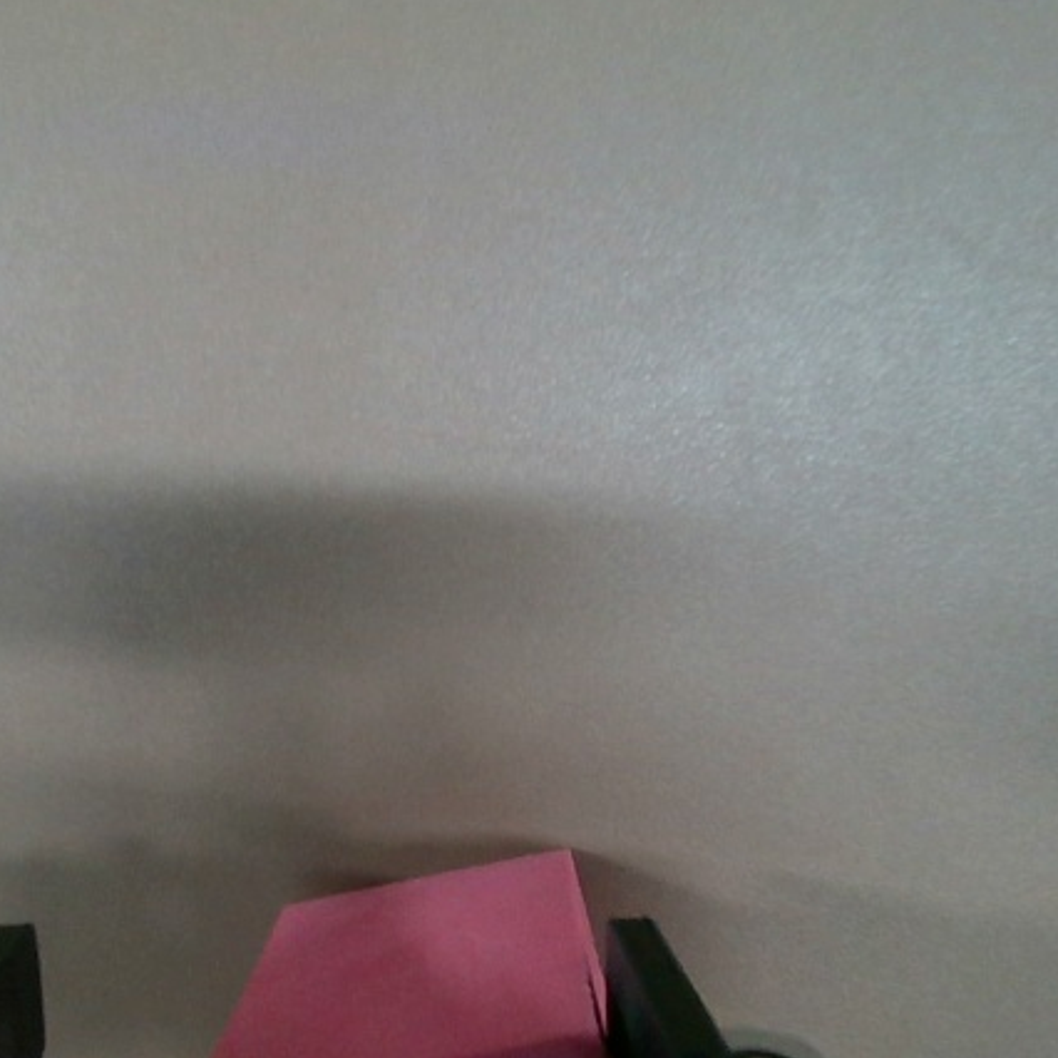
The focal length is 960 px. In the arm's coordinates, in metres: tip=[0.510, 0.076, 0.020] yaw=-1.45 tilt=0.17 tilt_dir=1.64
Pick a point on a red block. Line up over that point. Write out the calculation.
Red block: at (420, 1034)
Going straight down, the gripper lands at: (325, 937)
Error right in the picture ≈ 0.020 m
Error up in the picture ≈ 0.000 m
Picture right, in the arm's axes = (cos(yaw), sin(yaw)) = (cos(-1.45), sin(-1.45)) = (0.121, -0.993)
Picture up, in the arm's axes = (-sin(yaw), cos(yaw)) = (0.993, 0.121)
Move = error right × picture right + error up × picture up = 0.020 × (0.121, -0.993) + 0.000 × (0.993, 0.121) = (0.002, -0.020) m
New position = tip + move = (0.510, 0.076) + (0.002, -0.020) = (0.512, 0.056) m
Distance to move = √(0.002² + (-0.020)²) = 0.02010 m
Already lined up (within 0.02 m)? 0.02010 ≥ 0.02, so no
